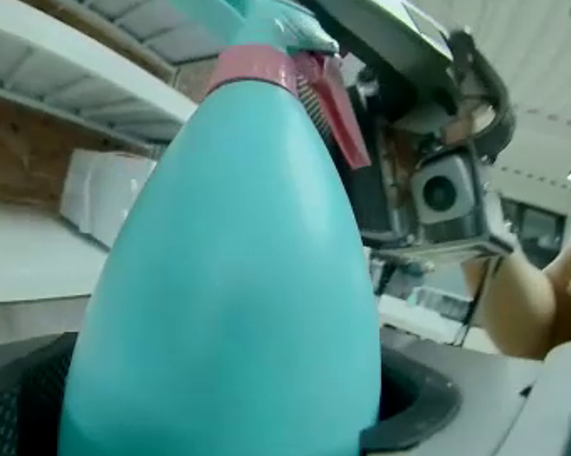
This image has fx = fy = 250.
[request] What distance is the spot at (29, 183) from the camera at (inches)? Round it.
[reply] 25 inches
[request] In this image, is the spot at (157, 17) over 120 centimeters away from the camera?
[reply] no
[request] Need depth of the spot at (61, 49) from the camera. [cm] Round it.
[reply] 23 centimeters
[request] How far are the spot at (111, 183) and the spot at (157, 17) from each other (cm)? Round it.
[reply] 72 centimeters
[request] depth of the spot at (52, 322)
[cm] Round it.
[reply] 68 centimeters
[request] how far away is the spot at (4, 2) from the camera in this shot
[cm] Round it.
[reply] 13 centimeters
